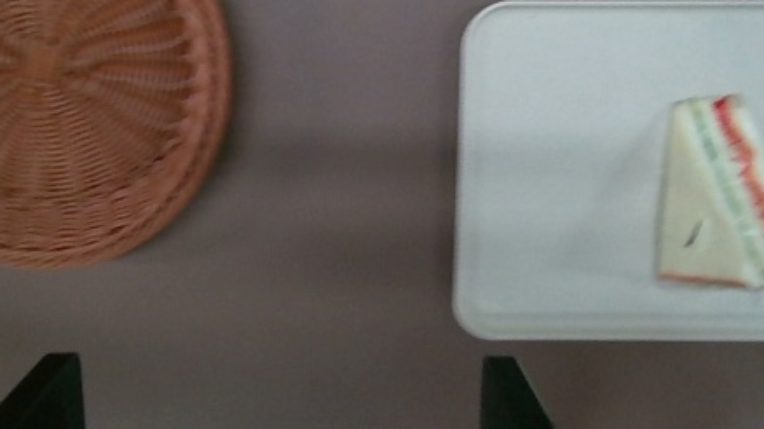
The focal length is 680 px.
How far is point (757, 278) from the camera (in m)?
0.525
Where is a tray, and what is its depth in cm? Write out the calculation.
Position in the image: (560, 171)
Opposite edges: (672, 2), (672, 340)
Size in pixels = 340 - 2 = 338 px
Actual size ≈ 26.9 cm
Distance from the camera = focal length × actual size / size in pixels = 680 × 26.9 / 338 = 54.1 cm
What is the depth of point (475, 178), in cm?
52.3
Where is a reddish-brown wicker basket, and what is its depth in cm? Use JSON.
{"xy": [21, 51], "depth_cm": 50.6}
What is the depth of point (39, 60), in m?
0.506
